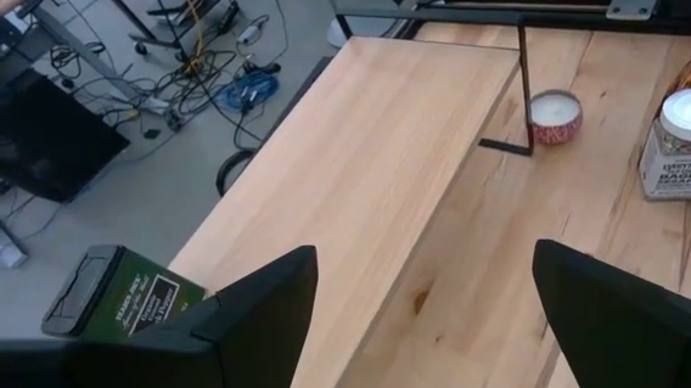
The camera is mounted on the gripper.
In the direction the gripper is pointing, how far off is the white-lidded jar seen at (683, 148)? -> roughly 21.3 centimetres
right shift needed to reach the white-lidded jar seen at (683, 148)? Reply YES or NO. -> YES
